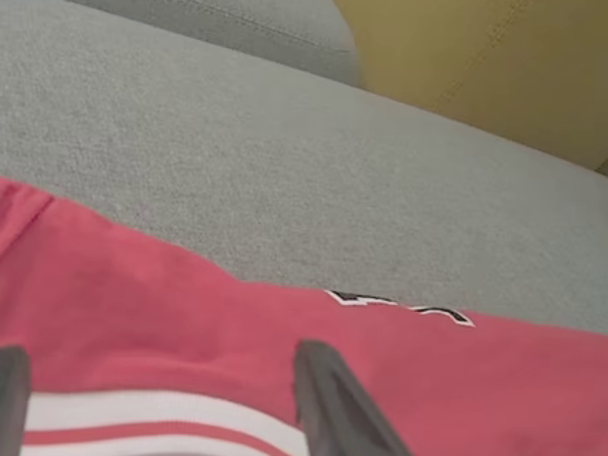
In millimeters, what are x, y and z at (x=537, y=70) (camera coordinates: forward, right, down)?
(729, 220, -150)

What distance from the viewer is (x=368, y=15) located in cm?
80.6

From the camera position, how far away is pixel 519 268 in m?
0.367

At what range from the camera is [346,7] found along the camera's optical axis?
2.739 ft

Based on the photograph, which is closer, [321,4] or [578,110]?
[321,4]

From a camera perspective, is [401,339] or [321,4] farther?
[321,4]

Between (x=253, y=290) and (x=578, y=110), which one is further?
(x=578, y=110)

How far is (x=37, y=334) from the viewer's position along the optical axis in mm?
174

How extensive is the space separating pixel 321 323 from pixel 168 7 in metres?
0.419

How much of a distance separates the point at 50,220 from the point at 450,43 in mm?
610

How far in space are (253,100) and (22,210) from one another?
0.207m

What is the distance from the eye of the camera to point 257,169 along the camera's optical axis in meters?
0.303

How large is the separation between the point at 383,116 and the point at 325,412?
38.7 centimetres

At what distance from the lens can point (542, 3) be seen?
688mm

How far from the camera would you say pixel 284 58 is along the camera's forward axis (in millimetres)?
662

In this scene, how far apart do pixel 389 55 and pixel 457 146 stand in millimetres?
318

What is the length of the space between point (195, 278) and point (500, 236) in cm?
21.9

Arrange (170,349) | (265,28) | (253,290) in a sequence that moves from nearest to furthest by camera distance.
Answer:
(170,349) < (253,290) < (265,28)

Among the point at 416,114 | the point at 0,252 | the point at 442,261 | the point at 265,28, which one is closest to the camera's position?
the point at 0,252

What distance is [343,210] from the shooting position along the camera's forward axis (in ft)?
1.032

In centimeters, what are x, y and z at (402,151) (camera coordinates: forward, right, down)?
(41.7, 5.5, -4.3)

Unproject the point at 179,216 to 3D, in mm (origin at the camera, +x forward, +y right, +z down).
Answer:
(246, -46, -5)

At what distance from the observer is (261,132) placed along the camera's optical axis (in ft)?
1.107
